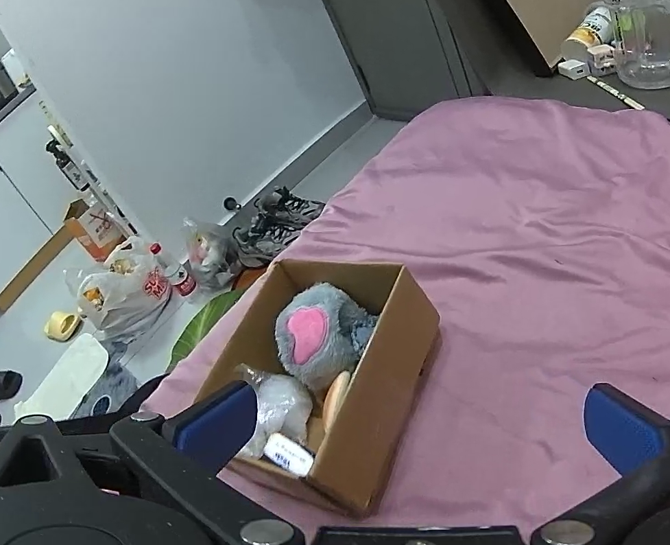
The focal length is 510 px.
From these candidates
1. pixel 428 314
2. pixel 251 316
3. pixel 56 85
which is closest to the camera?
pixel 428 314

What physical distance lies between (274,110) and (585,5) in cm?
103.9

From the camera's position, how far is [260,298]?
1.583 feet

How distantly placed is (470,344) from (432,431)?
88mm

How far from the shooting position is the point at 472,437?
37.5cm

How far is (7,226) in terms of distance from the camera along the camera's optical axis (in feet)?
7.068

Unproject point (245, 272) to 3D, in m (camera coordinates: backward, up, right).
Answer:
(-1.471, -0.001, -0.261)

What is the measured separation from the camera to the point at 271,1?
1.446m

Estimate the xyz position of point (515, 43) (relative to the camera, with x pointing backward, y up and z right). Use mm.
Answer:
(-759, 385, 291)

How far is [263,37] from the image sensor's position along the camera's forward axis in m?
1.481

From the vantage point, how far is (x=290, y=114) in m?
1.635

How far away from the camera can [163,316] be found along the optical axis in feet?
4.990

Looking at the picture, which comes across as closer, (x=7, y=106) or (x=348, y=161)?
(x=348, y=161)

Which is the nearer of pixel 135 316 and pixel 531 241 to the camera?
pixel 531 241

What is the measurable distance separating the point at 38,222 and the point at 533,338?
2505mm

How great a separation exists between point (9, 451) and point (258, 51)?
159.3cm

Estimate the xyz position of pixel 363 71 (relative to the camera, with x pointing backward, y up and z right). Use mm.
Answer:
(-1701, 703, 85)

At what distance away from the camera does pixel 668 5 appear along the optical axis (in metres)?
0.520

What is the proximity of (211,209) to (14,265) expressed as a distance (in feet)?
4.643

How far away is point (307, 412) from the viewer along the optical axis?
1.485 ft

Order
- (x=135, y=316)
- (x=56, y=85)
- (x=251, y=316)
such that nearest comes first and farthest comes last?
1. (x=251, y=316)
2. (x=56, y=85)
3. (x=135, y=316)

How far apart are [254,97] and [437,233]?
116.6 centimetres
